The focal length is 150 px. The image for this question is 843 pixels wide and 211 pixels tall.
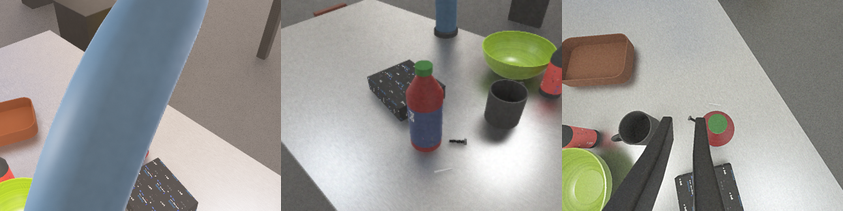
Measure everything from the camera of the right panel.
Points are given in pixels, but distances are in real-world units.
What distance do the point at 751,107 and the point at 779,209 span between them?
0.253 meters

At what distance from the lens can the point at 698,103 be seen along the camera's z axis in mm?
450

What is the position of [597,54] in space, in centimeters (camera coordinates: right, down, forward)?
(-36.2, -17.5, 51.6)

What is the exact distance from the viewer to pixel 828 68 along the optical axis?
129.7 cm

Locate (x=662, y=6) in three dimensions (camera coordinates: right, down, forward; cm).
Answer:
(-15.1, -37.4, 56.2)

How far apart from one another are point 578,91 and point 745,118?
532 millimetres

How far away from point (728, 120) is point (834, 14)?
189.1 centimetres

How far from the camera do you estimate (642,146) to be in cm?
42.7

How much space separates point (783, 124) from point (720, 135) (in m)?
0.248

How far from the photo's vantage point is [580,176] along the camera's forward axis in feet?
1.349

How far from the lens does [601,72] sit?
496 millimetres

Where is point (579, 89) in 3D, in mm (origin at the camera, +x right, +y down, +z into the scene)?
(-400, -51, 487)

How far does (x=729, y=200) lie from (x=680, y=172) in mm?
137

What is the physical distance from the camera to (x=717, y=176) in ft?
1.169

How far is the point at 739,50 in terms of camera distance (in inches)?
19.28

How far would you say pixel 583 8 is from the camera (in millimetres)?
583

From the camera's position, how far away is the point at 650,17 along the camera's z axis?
0.550 metres
